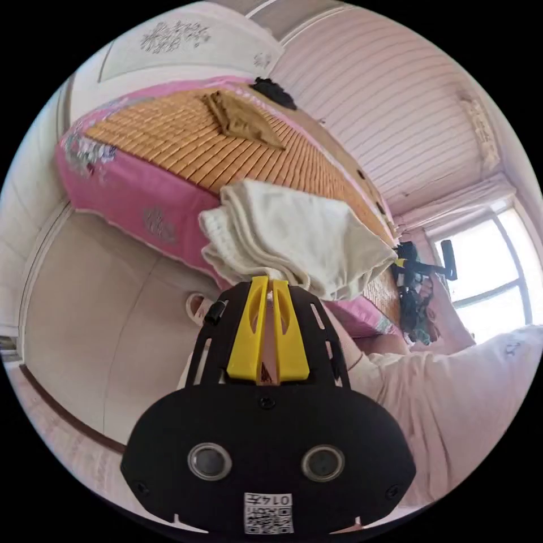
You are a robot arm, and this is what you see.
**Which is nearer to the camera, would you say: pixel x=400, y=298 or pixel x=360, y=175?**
Pixel x=400, y=298.

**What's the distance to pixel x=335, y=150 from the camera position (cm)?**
105.2 cm from the camera.

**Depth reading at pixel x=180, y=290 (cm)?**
Estimated at 62.3 cm.

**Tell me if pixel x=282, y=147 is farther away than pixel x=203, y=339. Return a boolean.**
true

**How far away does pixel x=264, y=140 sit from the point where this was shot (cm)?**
That's 40.2 cm.

